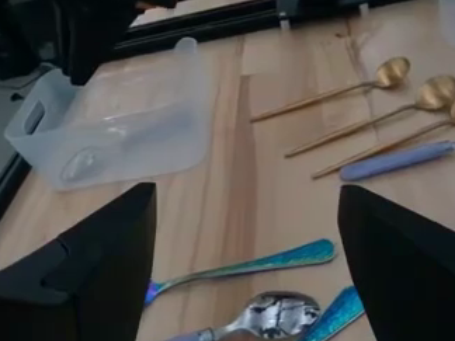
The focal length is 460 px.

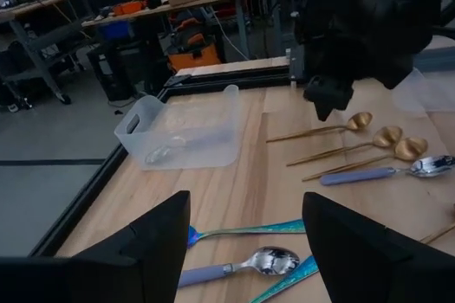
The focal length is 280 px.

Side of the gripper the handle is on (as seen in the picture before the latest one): right
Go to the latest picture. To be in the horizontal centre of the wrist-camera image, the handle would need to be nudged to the left.
